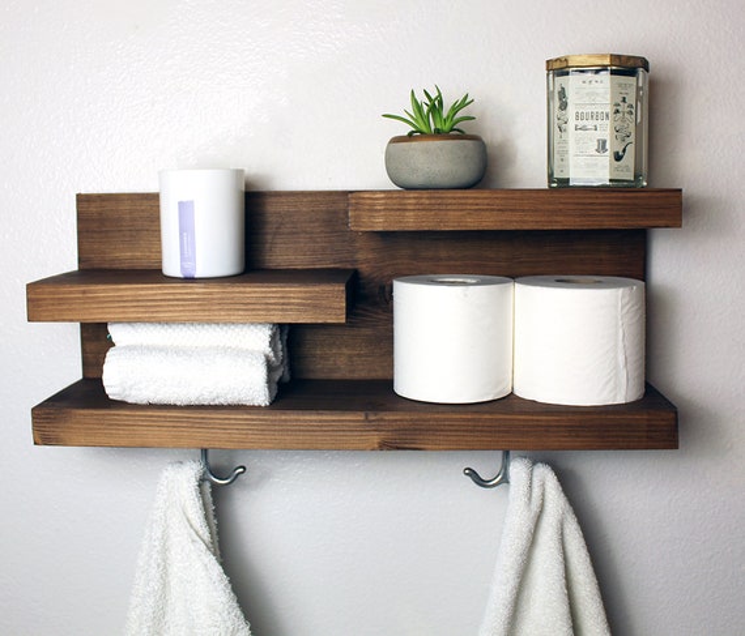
(1) How far off is the concrete planter near (435,161) from whoever took this picture, in feet? Roughly is fine.
Solution: 4ft from the camera.
(2) Estimate the camera's range to the glass jar with label. Answer in feet. Roughly is fine.
Solution: The glass jar with label sits about 4ft away.
(3) The white terry cloth towel near (209,337) is how far from the camera, in feet? Roughly is fine.
Solution: The white terry cloth towel near (209,337) sits about 4ft away.
(4) Does a 0.7ft opening suffice to grasp the toilet paper roll near (579,340) across its width?
Solution: Yes.
